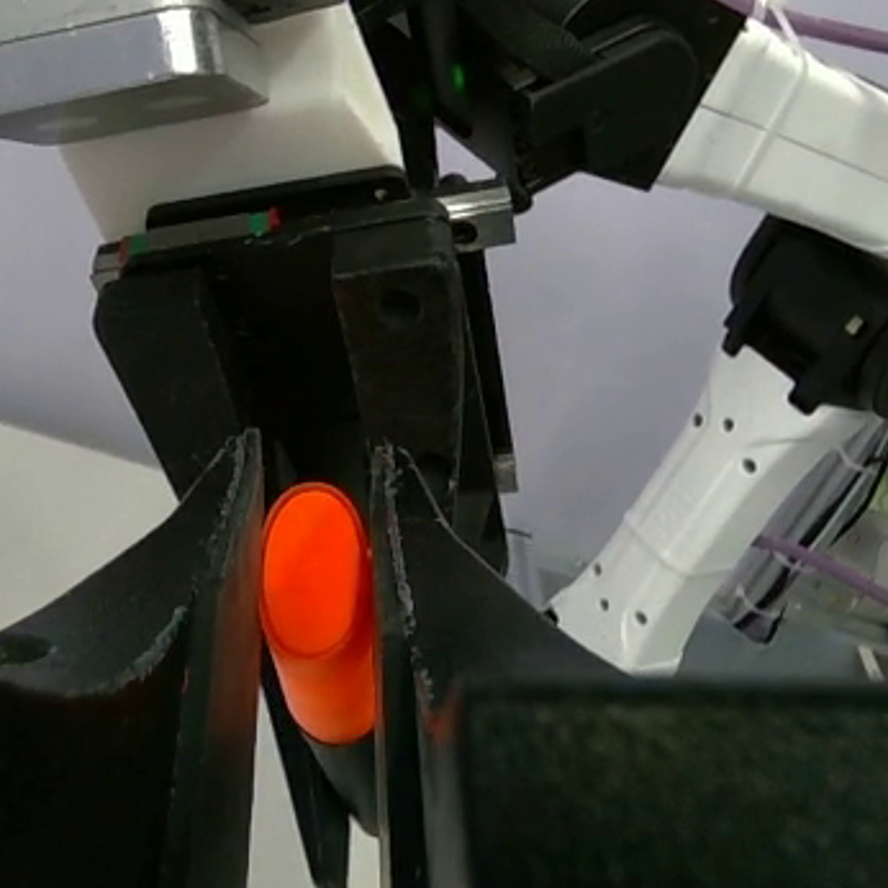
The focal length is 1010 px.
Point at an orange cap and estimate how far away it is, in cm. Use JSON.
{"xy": [316, 614], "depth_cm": 13.2}
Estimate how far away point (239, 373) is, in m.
0.187
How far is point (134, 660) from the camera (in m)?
0.072
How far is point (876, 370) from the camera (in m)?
0.431
